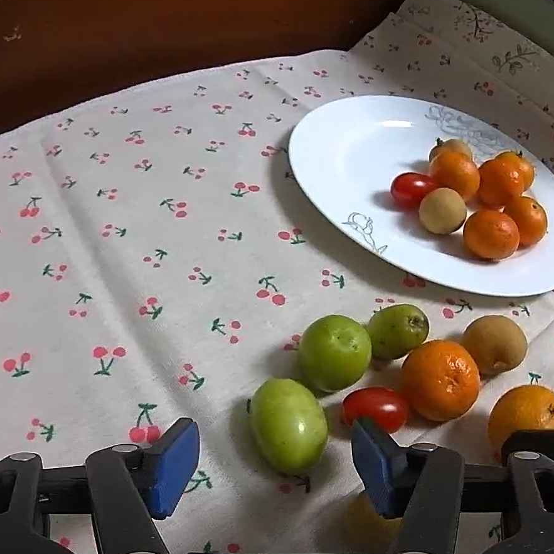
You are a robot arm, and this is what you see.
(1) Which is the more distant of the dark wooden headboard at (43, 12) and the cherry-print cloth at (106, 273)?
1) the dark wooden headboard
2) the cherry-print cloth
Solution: 1
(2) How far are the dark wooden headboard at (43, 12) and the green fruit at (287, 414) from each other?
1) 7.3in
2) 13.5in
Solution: 2
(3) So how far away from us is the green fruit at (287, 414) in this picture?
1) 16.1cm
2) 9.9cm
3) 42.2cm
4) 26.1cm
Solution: 1
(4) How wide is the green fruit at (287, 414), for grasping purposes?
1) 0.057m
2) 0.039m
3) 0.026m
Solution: 3
